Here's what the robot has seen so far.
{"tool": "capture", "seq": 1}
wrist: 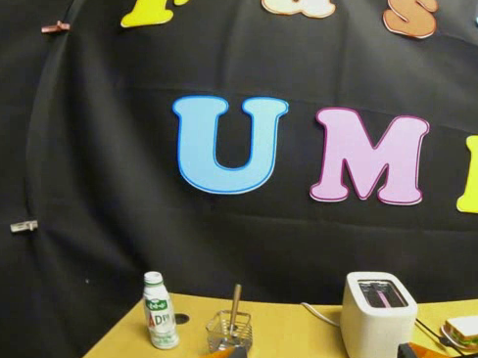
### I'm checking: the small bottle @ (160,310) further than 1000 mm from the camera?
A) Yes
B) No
B)

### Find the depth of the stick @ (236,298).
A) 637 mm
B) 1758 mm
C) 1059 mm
A)

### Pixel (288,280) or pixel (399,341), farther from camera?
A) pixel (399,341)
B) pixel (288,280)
B)

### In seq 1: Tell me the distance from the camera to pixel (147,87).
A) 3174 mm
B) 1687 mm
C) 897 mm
C)

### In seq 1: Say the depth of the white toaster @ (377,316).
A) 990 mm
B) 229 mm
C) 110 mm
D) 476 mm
D)

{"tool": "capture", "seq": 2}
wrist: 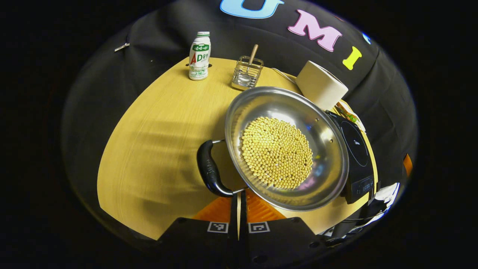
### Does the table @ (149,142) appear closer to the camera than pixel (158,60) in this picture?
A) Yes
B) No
A)

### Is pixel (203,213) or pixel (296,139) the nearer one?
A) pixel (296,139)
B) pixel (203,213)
B)

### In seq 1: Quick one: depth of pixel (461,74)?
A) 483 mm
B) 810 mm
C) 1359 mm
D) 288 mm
B)

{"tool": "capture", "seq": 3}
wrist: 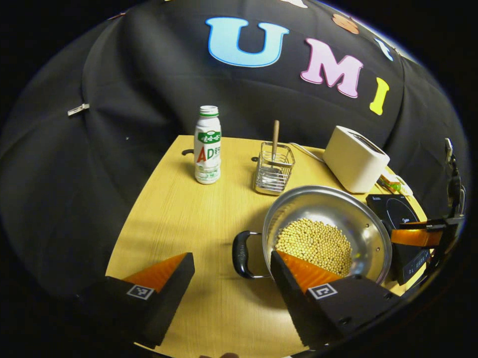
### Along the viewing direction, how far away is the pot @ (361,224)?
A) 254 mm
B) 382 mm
A)

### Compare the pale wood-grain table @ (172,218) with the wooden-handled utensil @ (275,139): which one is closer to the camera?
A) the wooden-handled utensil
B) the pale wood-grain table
B)

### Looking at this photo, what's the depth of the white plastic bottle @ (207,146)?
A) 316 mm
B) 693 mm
A)

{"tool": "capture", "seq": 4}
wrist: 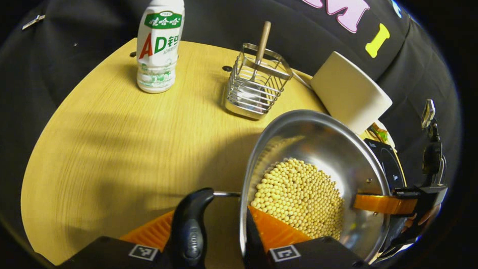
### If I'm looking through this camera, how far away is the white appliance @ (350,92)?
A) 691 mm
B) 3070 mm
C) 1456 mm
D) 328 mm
D)

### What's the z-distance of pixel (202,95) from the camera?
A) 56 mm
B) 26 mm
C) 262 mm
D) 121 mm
C)

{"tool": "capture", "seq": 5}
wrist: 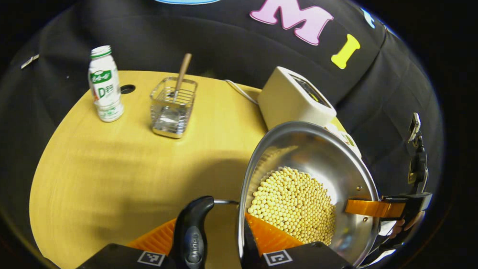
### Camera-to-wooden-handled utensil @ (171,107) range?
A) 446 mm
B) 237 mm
B)

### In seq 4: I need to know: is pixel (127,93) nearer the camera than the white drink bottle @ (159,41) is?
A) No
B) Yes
A)

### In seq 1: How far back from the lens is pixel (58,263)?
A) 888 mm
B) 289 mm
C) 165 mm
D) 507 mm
A)

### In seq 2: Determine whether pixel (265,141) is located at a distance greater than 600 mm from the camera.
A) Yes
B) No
B)

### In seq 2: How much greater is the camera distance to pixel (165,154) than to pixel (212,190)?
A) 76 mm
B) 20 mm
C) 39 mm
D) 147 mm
A)

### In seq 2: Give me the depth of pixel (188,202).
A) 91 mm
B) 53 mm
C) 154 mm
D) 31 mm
C)

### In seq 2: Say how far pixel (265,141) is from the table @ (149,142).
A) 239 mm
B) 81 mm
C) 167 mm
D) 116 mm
A)

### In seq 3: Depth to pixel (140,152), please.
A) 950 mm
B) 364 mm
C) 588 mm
C)

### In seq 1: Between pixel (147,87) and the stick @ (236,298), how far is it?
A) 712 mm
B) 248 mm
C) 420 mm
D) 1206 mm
A)

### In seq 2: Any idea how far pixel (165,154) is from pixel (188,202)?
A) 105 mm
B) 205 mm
A)

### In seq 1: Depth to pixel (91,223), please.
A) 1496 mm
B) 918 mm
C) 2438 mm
B)

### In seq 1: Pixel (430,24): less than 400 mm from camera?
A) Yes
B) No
B)

